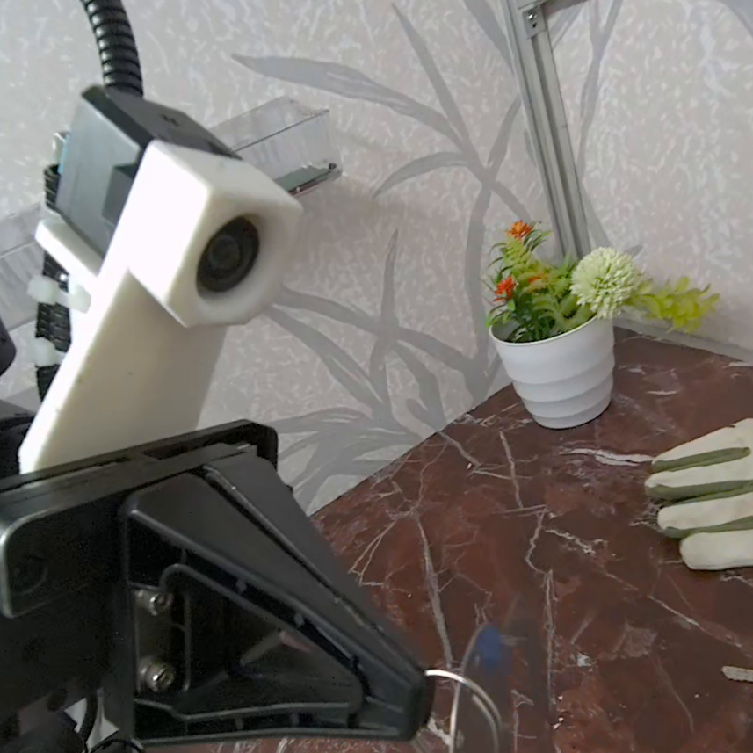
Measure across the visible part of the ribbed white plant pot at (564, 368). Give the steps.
True size ~ 10.8 cm
Edge pixels: (512, 383), (613, 367)
Size in the image = sqrt((613 - 512)**2 + (383 - 367)**2) = 102 px
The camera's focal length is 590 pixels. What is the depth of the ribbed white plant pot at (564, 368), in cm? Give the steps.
Depth = focal length * true size / size in the image = 590 * 10.8 / 102 = 62.5 cm
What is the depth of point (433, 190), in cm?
74.2
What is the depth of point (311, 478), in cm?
80.8
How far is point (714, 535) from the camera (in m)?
0.466
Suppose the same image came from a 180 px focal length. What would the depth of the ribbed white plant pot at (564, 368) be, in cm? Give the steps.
Depth = focal length * true size / size in the image = 180 * 10.8 / 102 = 19.1 cm
